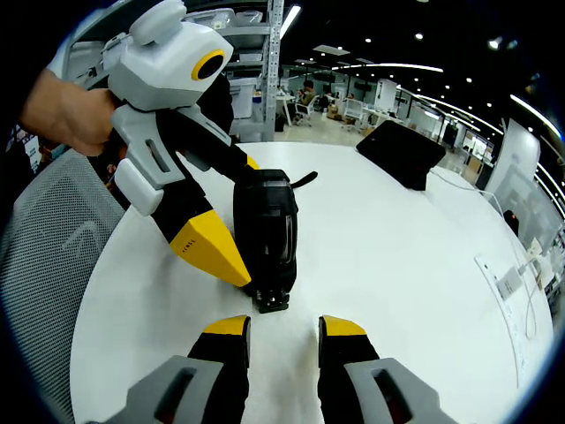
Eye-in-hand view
Operator: How far away from the viewer does the black tape measure at (x=266, y=225) sit?
Robot: About 12 centimetres
Operator: For this image, determine the depth of pixel (x=430, y=132).
Robot: About 336 centimetres
Operator: Quick one: depth of pixel (x=350, y=135)?
Robot: About 356 centimetres
